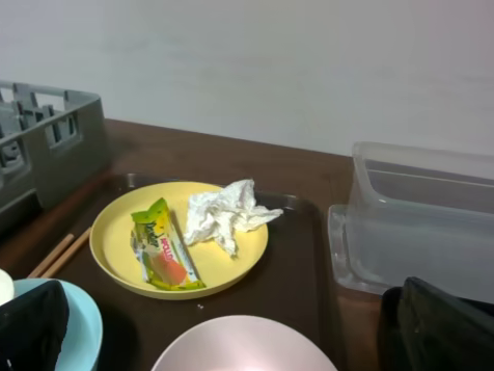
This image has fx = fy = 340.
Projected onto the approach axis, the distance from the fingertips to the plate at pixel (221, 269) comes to 19.4 centimetres.
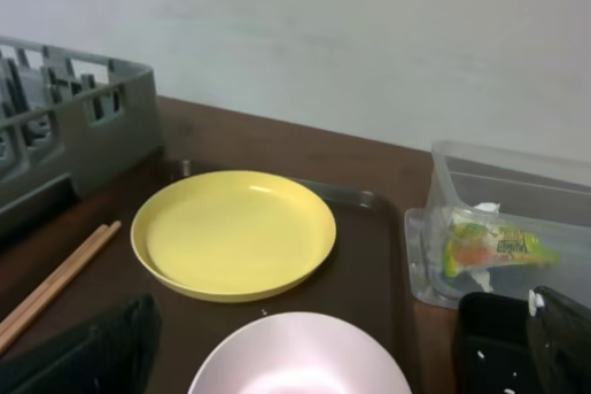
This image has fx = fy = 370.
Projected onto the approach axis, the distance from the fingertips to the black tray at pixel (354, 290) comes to 18.6 centimetres.
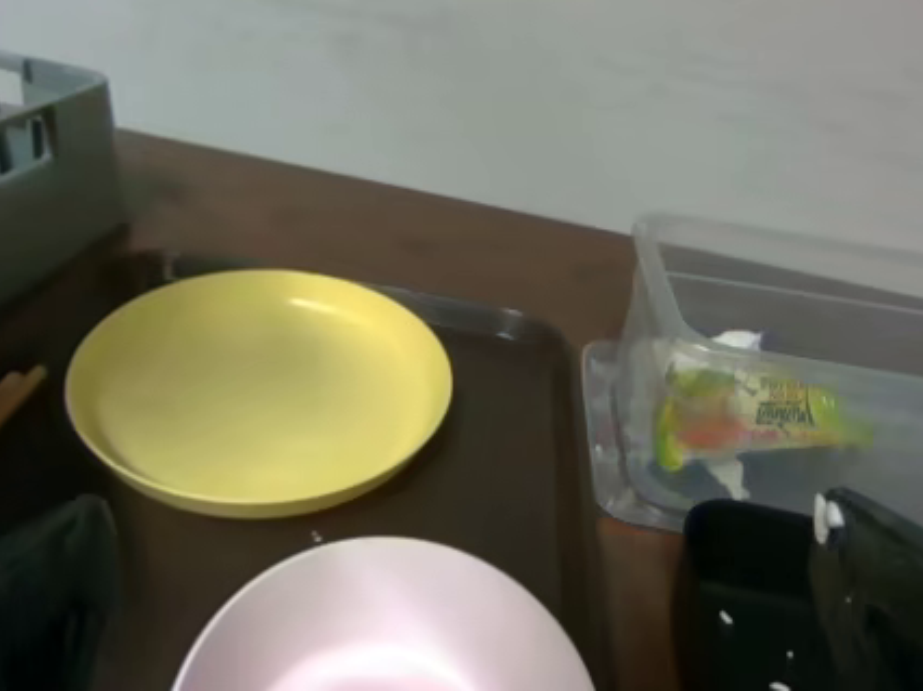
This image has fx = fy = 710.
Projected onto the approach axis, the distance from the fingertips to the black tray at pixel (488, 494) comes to 18.7 centimetres.
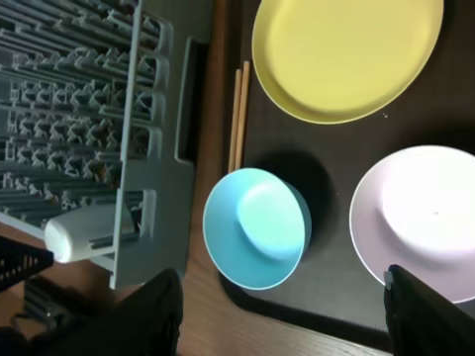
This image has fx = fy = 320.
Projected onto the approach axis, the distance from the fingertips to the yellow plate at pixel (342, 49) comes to 27.0 centimetres.
